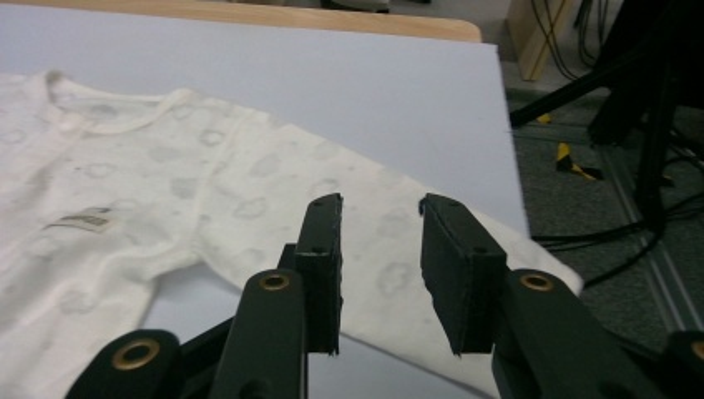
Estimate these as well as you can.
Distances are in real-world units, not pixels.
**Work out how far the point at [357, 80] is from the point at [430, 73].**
My estimate is 5.9 centimetres.

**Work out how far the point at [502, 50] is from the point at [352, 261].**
My estimate is 164.3 centimetres.

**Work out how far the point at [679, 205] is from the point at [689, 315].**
My estimate is 32.5 centimetres.

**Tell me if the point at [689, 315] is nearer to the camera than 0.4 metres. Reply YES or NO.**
NO.

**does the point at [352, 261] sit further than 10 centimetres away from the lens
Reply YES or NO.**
YES.

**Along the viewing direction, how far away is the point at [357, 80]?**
Looks like 28.0 centimetres.

